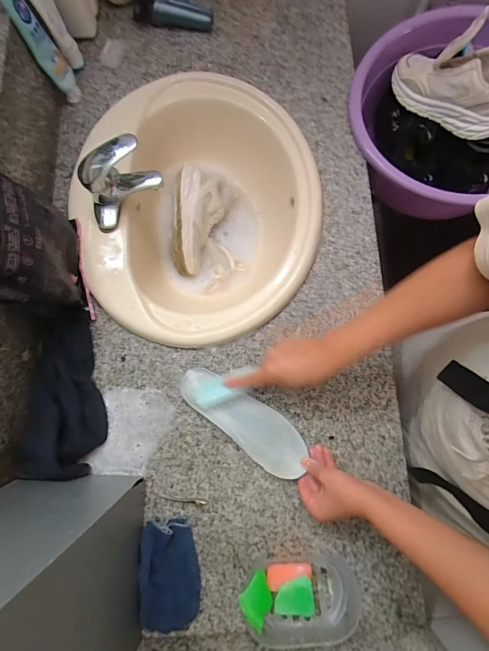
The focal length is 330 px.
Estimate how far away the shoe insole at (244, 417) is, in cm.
51.8
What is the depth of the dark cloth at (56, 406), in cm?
51.5
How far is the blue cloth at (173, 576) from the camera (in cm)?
47.5
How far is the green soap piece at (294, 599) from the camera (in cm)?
44.9
